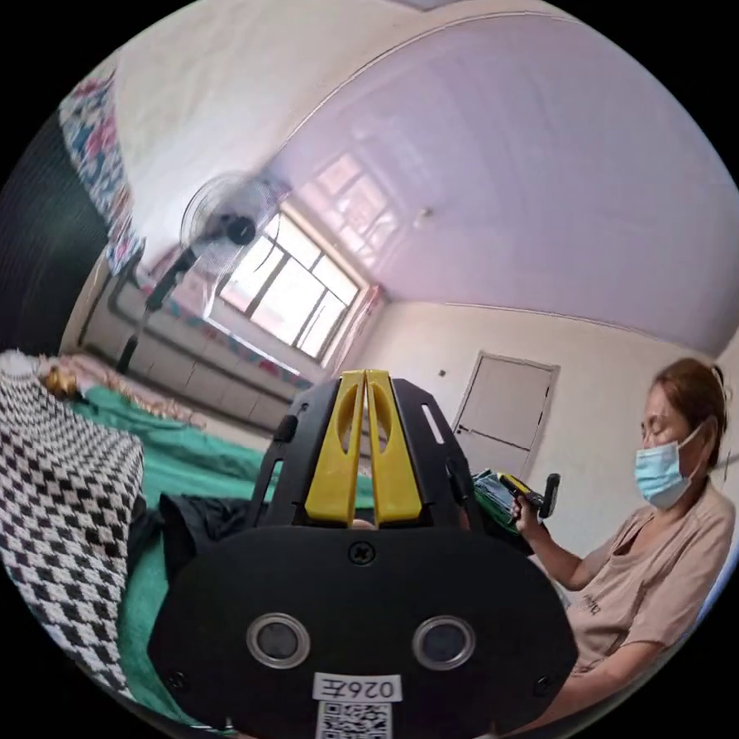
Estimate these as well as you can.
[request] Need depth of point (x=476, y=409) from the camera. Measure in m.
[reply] Its depth is about 3.78 m.
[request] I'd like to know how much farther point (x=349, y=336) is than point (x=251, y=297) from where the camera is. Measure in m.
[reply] Depth difference is 1.65 m.
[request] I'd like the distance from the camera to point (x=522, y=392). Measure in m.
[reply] 3.47 m or so.
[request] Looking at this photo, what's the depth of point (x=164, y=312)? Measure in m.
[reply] Estimated at 1.62 m.
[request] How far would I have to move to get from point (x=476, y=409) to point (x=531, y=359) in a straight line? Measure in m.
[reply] Straight line: 1.37 m.
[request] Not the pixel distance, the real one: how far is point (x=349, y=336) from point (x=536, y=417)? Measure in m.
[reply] My estimate is 4.17 m.
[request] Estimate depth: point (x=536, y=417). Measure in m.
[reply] It's roughly 3.19 m from the lens.
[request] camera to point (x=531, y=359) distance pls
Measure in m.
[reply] Close to 3.60 m.
